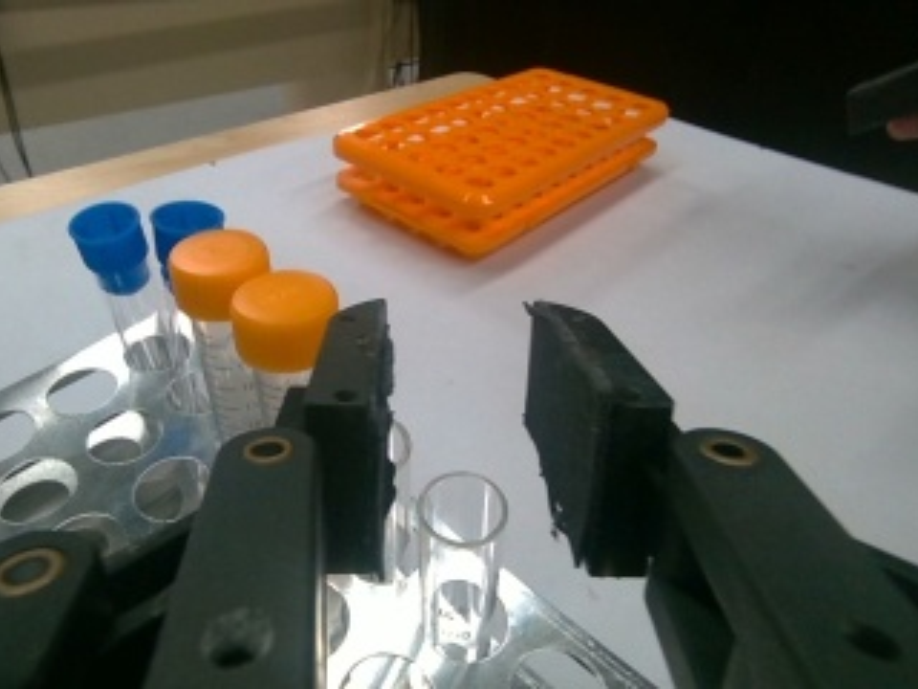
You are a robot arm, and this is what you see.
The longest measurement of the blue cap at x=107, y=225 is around 0.9 inches.
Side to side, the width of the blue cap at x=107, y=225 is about 0.6 inches.
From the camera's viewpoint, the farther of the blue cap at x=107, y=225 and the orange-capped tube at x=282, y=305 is the blue cap.
